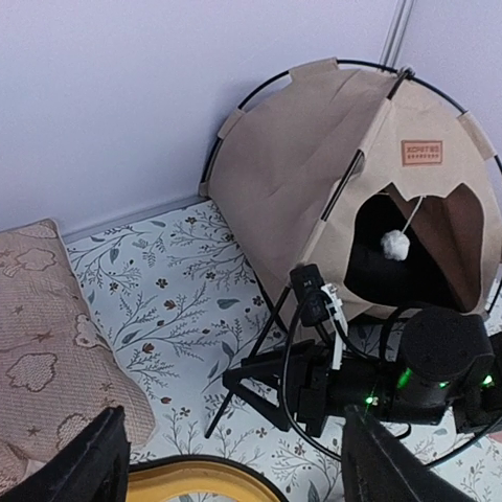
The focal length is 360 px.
Drag the patterned cushion near [10, 368] horizontally toward the nearest side edge of the frame. Which of its sides is at the back, right or left? Return JSON.
Answer: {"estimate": "right"}
Would shoving the patterned cushion near [10, 368] rightward bring it closer to the middle of the picture? Return JSON.
Answer: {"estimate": "yes"}
